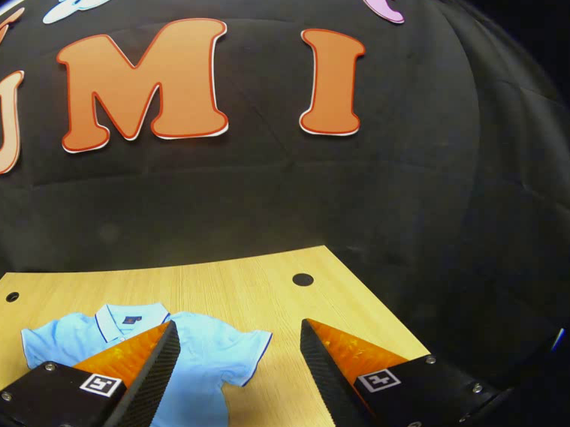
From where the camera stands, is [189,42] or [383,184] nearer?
[189,42]

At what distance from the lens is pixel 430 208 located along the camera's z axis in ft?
1.932

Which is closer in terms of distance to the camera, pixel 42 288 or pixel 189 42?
pixel 189 42

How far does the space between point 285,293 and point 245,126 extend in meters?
0.414

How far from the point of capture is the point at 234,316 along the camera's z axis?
43.4cm

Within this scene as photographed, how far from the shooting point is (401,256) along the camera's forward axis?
0.671m

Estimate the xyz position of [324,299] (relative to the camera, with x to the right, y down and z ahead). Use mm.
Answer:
(92, 207, 489)

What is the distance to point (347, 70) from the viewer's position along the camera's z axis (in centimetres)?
45.7

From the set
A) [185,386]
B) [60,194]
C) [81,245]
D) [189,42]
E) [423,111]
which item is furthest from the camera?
[423,111]

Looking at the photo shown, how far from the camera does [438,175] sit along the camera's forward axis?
562mm

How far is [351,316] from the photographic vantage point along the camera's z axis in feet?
1.423

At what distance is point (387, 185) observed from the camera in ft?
2.204

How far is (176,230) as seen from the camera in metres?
0.543

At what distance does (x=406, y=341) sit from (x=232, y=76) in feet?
2.149

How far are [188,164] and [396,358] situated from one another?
49.5 cm

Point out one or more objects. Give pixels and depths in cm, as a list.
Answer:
- light-blue polo shirt (202, 387): 26.2 cm
- wooden table (232, 282): 54.7 cm

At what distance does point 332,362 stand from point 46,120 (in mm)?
628

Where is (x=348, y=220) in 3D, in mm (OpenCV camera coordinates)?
(193, 22, 707)
